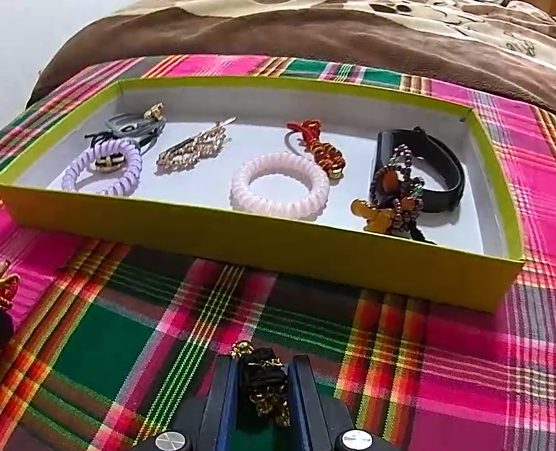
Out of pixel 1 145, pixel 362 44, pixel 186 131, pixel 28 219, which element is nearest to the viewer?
pixel 28 219

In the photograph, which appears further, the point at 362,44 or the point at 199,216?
the point at 362,44

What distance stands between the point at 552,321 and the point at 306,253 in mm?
124

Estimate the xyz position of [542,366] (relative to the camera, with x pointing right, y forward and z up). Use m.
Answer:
(0.115, 0.126, -0.056)

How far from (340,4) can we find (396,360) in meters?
0.999

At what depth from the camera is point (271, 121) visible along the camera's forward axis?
0.272m

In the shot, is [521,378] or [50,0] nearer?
[521,378]

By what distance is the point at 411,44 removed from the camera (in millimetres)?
668

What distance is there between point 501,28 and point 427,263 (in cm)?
112.0

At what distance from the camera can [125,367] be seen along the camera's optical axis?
0.134 metres

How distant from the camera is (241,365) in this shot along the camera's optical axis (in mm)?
125

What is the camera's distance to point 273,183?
0.706 ft

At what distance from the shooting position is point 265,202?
0.189 meters

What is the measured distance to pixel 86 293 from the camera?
0.162 meters

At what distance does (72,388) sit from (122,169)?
0.493ft

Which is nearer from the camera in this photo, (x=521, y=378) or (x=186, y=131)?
(x=521, y=378)

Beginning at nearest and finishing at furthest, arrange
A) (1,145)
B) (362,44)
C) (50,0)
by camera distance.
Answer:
(1,145) → (362,44) → (50,0)

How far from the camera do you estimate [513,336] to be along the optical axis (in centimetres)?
13.8

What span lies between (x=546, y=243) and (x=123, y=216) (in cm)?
22.8

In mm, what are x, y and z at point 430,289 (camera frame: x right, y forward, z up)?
(64, 149, -25)

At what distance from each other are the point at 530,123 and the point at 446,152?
173 mm

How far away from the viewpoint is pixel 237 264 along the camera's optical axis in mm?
172

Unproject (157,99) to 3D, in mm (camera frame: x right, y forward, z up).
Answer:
(-96, 290, 105)
